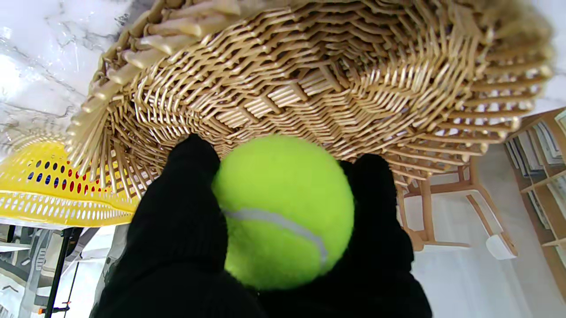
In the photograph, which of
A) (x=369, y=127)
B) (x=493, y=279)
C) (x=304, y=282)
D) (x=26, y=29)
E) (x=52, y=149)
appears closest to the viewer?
(x=304, y=282)

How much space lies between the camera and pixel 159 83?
17.6cm

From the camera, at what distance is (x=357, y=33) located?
0.478 feet

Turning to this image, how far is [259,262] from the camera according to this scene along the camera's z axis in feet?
0.293

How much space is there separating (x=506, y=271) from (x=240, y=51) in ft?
2.088

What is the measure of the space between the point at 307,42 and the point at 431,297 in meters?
0.531

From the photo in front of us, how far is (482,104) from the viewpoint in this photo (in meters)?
0.143

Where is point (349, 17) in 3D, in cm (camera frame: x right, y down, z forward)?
(4.1, -8.7, 13.9)

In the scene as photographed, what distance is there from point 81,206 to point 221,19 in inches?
16.78

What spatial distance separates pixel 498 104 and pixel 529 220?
22.66 inches

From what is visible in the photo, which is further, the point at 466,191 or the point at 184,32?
the point at 466,191

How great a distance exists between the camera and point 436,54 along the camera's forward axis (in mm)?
146

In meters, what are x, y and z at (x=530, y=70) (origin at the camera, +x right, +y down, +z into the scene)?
(0.109, -0.042, 0.102)

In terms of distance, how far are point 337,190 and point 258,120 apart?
14.5 cm

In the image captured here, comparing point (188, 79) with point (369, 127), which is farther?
point (369, 127)

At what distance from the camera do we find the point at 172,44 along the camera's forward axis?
0.081 m

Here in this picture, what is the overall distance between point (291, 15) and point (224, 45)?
0.145ft

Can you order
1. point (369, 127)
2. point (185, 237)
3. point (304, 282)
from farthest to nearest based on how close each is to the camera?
point (369, 127), point (304, 282), point (185, 237)

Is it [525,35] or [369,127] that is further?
[369,127]

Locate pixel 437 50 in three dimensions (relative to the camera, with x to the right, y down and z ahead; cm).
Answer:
(9.6, -7.1, 14.3)

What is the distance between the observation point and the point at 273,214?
0.085 metres

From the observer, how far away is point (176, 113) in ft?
0.691

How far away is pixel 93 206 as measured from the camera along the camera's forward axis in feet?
1.254
